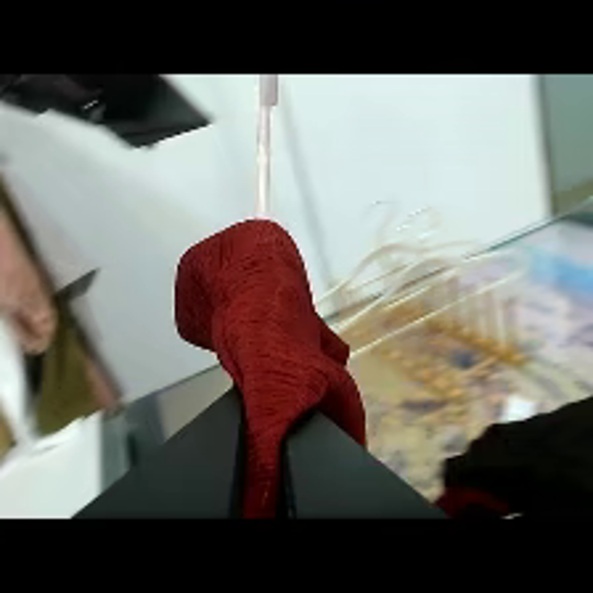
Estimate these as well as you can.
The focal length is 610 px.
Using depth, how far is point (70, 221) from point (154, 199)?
Around 0.160 m.

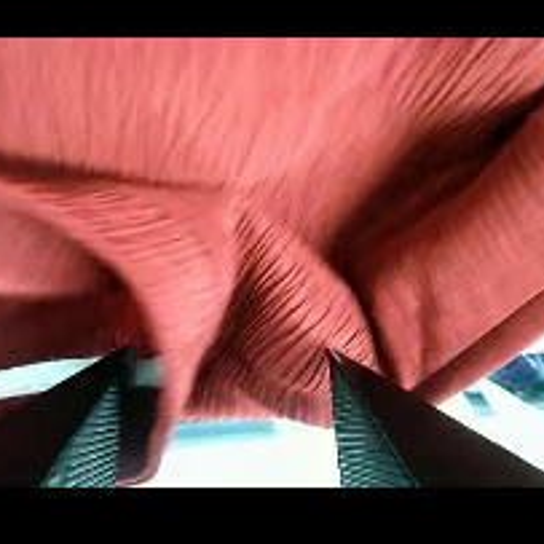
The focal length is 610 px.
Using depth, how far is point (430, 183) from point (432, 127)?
Around 0.019 m.

